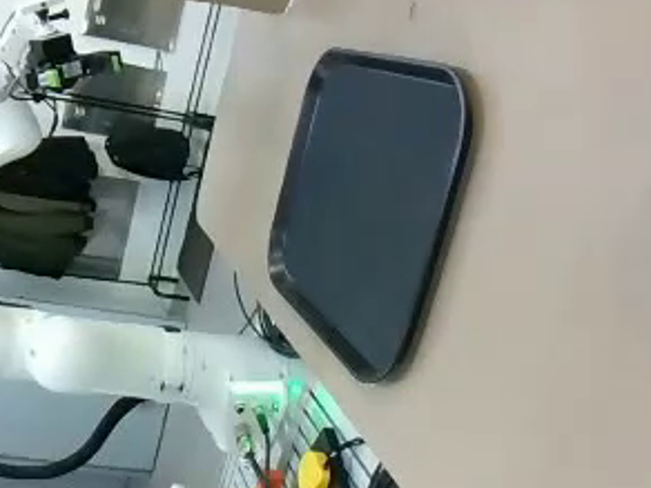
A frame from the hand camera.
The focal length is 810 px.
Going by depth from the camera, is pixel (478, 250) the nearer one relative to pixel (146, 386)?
yes
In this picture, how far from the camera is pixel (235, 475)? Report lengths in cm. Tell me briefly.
Pixel (235, 475) lies at roughly 122.6cm from the camera.
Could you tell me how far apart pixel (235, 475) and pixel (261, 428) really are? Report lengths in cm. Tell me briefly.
distance from pixel (235, 475) to pixel (261, 428) is roughly 14.2cm
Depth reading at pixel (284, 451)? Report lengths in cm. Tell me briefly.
The estimated depth of pixel (284, 451) from the camera is 113.0cm.
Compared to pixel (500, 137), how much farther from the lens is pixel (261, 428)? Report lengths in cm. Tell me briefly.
Relative to the camera, pixel (261, 428) is deeper than pixel (500, 137) by 57.5cm.
